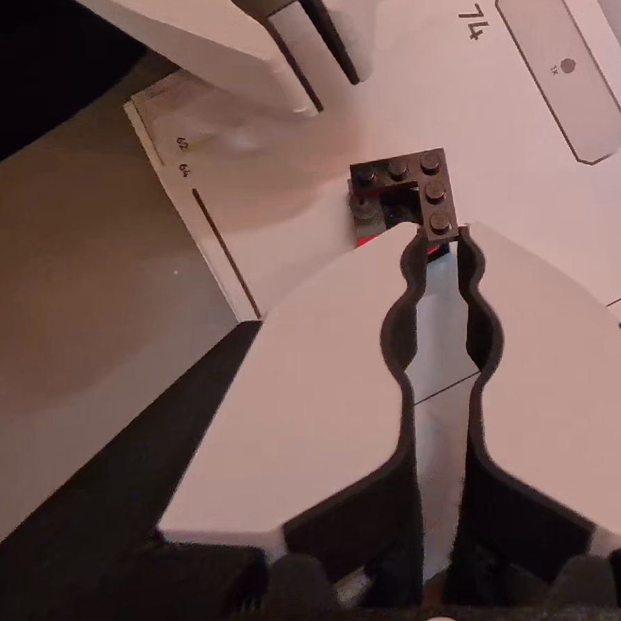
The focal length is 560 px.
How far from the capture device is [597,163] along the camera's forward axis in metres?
0.137

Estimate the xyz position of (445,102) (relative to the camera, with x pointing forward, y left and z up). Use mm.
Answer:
(150, -39, 59)

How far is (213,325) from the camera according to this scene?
17.5 cm

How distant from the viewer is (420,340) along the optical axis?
155 millimetres

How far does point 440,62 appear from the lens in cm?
15.0

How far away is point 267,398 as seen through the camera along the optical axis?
0.281ft

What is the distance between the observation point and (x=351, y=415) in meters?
0.080

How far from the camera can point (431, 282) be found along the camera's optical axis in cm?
15.3

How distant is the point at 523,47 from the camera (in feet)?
0.466

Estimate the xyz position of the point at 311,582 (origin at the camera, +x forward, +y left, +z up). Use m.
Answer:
(0.062, -0.001, -0.028)

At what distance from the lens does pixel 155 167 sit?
7.01 inches

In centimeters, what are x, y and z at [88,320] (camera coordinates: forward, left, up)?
(18.8, 6.0, -0.2)
